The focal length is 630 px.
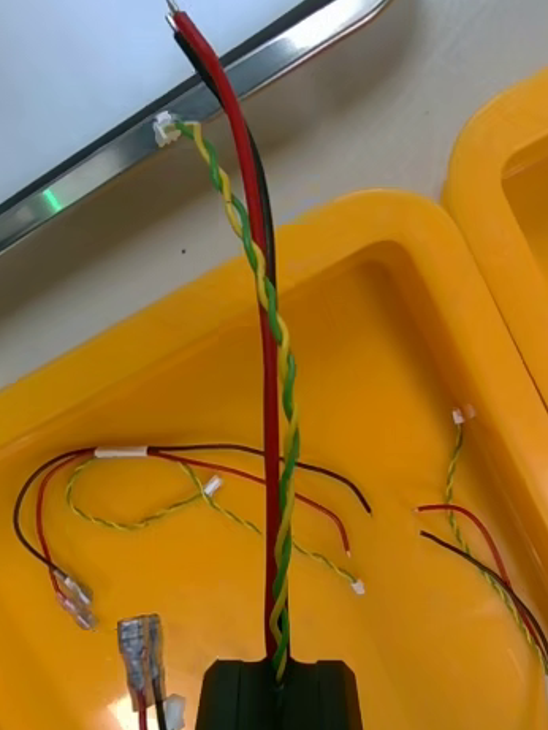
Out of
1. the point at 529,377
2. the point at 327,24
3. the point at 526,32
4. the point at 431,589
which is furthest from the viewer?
the point at 431,589

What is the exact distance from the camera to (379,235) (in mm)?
179

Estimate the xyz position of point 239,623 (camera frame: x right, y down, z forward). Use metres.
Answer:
(-0.015, 0.115, 0.275)

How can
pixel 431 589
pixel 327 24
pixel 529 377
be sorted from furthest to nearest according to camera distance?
1. pixel 431 589
2. pixel 327 24
3. pixel 529 377

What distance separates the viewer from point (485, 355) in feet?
0.597

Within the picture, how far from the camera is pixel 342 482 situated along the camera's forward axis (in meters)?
0.258

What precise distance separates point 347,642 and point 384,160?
0.665 ft

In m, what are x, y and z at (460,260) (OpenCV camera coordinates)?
(0.053, -0.030, 0.178)

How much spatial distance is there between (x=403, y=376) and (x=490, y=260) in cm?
8.0

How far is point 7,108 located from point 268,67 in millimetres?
114

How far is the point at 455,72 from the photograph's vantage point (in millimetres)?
233

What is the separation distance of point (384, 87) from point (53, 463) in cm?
20.5

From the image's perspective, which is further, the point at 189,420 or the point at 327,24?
the point at 189,420

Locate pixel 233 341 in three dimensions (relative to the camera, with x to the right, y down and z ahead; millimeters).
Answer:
(-16, -10, 256)

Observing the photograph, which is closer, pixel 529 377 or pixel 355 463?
pixel 529 377

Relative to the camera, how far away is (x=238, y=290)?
187 mm

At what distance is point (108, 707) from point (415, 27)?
0.321m

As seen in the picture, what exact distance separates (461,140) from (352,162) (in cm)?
7.5

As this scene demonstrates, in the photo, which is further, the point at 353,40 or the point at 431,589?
the point at 431,589

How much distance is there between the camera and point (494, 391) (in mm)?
184

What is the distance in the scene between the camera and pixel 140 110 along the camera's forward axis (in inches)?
9.65

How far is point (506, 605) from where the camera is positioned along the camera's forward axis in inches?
10.22

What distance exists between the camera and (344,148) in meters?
0.242
